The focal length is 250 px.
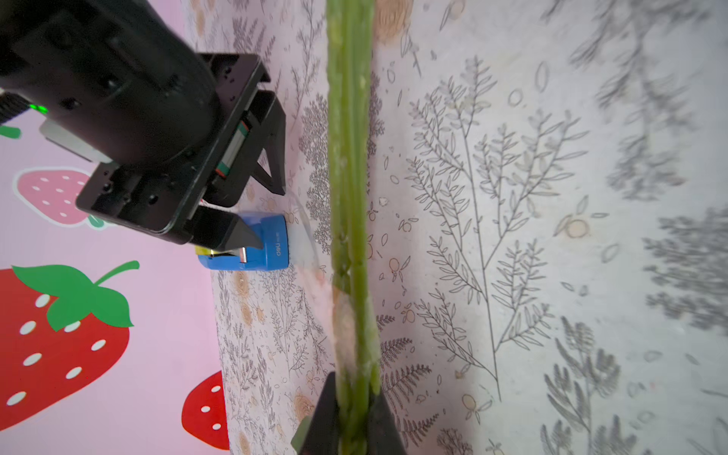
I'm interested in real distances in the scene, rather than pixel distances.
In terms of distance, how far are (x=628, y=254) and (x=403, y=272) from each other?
10.2 centimetres

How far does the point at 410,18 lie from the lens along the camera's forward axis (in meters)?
0.142

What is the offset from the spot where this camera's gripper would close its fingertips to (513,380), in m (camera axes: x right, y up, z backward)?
(0.082, -0.020, -0.036)

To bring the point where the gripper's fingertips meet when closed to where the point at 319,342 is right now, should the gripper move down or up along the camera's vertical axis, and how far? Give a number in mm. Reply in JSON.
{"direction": "down", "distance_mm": 42}

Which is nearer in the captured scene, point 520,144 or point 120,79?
point 120,79

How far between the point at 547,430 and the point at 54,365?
1.695 ft

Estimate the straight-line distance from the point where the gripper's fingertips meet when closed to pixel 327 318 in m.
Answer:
0.132

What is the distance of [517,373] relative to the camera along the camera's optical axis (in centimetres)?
13.0

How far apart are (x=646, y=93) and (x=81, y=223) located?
0.523m

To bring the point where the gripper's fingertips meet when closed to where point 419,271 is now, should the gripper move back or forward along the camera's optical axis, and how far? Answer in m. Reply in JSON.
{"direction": "forward", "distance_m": 0.063}

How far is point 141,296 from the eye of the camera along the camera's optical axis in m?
0.373

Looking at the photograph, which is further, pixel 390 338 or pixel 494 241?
pixel 390 338

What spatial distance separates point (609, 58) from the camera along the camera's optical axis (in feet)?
0.314

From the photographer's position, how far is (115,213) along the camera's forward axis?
0.133m

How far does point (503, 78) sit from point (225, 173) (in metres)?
0.149

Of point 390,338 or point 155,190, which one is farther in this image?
point 390,338

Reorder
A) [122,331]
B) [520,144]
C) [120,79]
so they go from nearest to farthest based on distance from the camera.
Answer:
[120,79]
[520,144]
[122,331]

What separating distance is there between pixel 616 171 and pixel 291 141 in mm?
212

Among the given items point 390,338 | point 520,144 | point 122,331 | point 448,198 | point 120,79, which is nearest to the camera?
point 120,79

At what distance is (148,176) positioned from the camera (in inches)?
5.22

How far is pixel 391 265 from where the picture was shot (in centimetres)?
17.2

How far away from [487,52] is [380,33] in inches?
2.61

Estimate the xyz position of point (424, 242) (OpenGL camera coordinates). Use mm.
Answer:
(42, -4, -154)

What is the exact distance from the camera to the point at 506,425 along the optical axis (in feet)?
0.449

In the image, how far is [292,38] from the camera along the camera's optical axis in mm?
207

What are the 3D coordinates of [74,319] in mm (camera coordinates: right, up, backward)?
(-365, -101, -330)

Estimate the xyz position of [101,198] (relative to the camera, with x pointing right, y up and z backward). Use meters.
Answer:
(-0.137, 0.019, -0.137)
